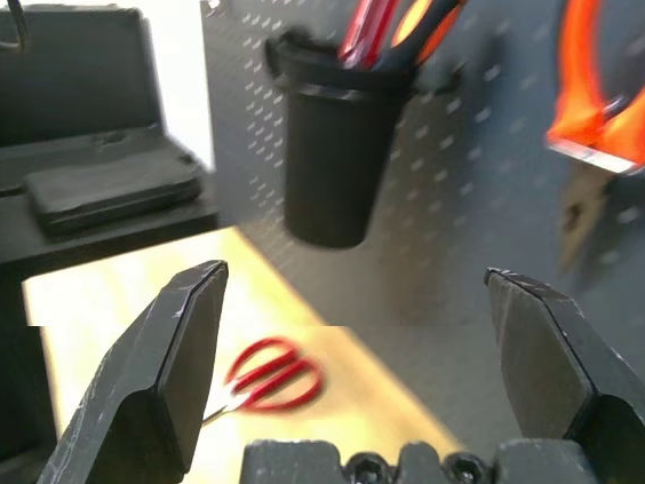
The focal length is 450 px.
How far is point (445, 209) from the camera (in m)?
0.32
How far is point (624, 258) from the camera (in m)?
0.23
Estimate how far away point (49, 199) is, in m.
0.89
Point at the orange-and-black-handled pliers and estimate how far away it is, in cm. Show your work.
Position in the image: (430, 17)
Opposite edges: (407, 13), (443, 37)
Apparent size = √((443 - 407)² + (37 - 13)²) = 43 px
Real size ≈ 2.3 cm
Distance = focal length × real size / apparent size = 450 × 2.3 / 43 = 24.1 cm
